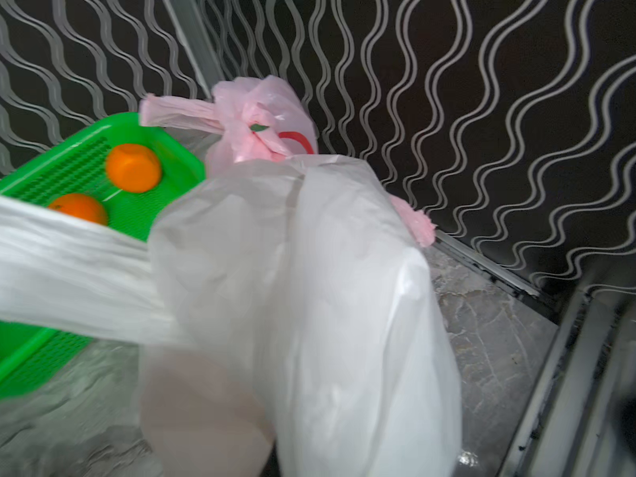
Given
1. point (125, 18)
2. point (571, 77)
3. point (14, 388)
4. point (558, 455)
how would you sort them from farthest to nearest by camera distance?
point (125, 18)
point (14, 388)
point (558, 455)
point (571, 77)

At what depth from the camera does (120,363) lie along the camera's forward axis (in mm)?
345

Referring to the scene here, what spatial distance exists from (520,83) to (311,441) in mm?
292

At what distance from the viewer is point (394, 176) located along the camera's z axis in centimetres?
41.7

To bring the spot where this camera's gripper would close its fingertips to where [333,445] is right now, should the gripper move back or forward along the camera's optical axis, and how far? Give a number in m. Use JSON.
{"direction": "back", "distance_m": 0.031}

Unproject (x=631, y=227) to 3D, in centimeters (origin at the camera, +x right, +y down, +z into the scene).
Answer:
(28.6, -1.0, 24.3)

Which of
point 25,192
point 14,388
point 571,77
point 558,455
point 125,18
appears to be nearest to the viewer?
point 571,77

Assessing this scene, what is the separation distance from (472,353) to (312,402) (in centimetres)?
30.6

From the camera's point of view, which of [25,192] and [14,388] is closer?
[14,388]

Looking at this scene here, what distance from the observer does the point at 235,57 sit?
1.657 feet

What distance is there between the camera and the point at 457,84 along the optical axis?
0.863ft

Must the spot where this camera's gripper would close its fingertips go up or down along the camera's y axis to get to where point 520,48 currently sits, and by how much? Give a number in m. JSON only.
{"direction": "up", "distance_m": 0.191}

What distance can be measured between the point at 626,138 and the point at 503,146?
85mm

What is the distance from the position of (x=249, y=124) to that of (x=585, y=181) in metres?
0.316

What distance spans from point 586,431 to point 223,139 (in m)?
0.450

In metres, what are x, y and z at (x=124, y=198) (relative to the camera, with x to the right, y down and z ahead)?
(-0.343, -0.066, 0.471)

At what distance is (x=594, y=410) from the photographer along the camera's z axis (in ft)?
0.901

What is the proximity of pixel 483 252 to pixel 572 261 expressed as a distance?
0.099m

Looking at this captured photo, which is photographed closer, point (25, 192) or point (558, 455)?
point (558, 455)

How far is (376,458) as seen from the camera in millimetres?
69

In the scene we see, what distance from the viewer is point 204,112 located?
1.041 ft

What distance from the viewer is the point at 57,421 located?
320mm

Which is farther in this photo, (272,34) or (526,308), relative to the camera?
(272,34)

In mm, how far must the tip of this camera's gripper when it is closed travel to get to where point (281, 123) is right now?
247

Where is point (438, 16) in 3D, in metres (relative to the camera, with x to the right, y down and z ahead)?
(0.108, -0.186, 0.235)

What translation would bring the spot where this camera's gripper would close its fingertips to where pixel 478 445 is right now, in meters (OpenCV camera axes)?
(0.161, 0.145, 0.176)

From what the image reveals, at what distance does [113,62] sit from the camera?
47.3 cm
